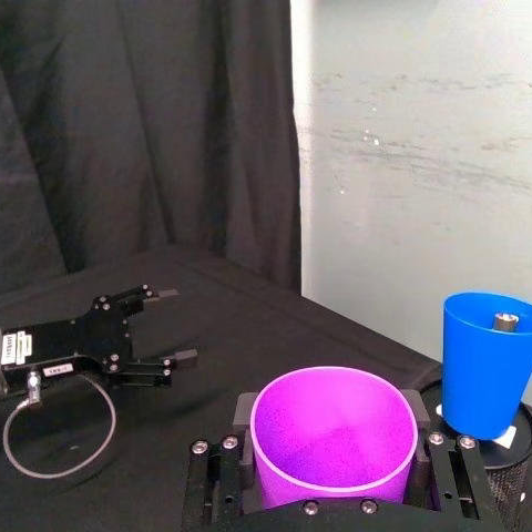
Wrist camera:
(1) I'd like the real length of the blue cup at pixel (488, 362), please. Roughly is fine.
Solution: About 9 centimetres.
